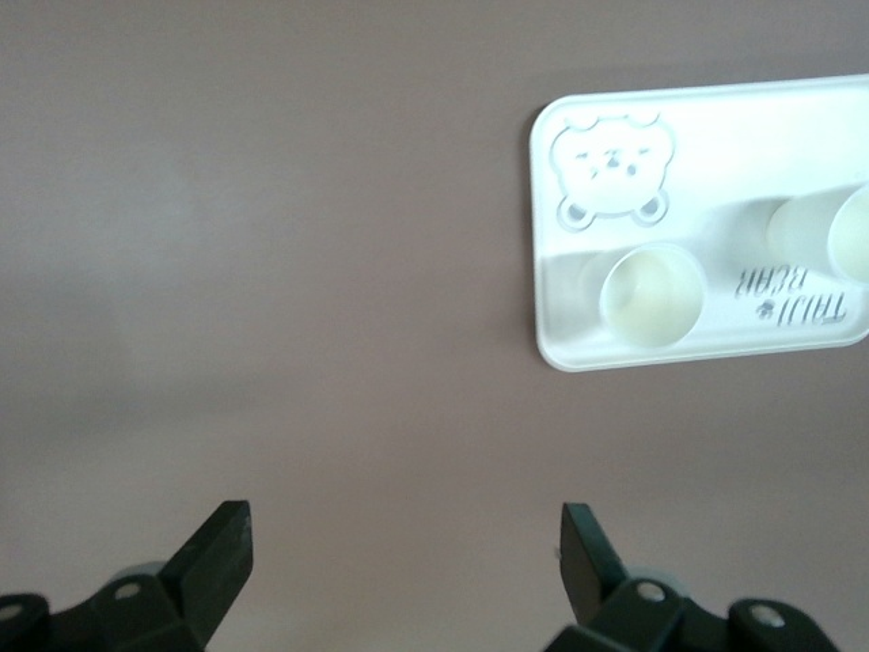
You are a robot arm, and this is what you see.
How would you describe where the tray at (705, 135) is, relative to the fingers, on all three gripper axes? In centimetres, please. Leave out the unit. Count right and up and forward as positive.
(22.7, 19.9, 28.0)
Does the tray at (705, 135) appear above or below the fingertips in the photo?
above
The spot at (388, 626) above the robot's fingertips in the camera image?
no
